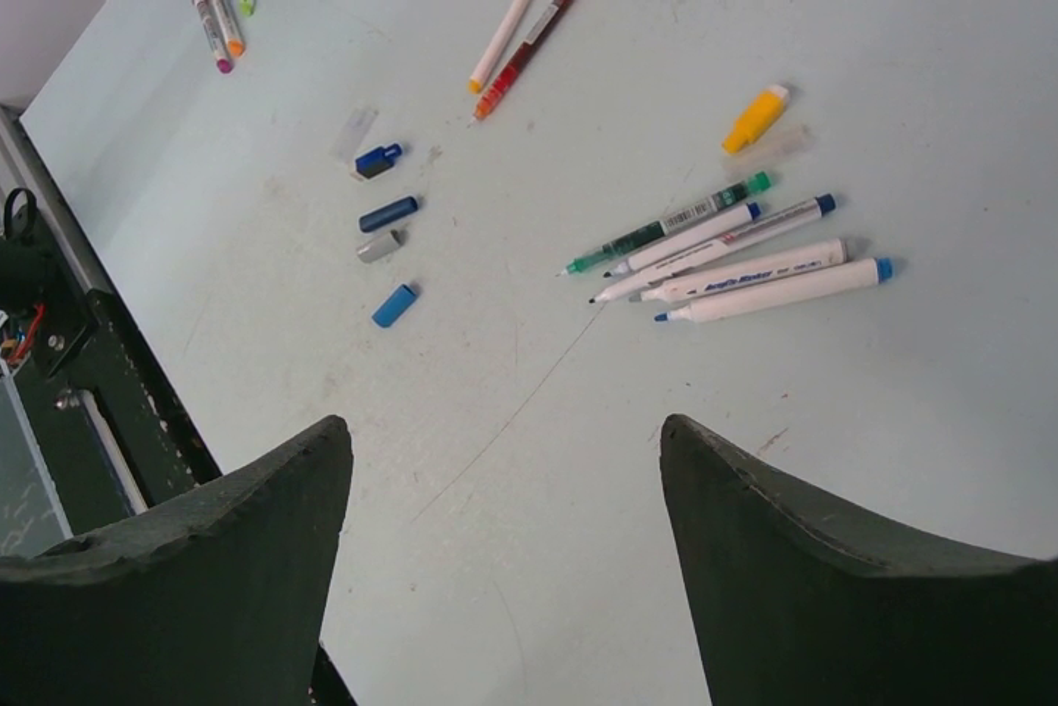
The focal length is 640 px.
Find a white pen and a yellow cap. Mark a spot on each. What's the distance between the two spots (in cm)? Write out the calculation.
White pen: at (805, 212), depth ≈ 31.6 cm
Yellow cap: at (767, 109), depth ≈ 33.2 cm
Difference in the image plane ≈ 5.9 cm
Depth difference = 33.2 − 31.6 = 1.6 cm
Total distance = √(difference in the image plane² + depth difference²) = √(5.9² + 1.6²) = 6.1 cm
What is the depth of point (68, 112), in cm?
65.4
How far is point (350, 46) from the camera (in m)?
0.494
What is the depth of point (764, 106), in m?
0.333
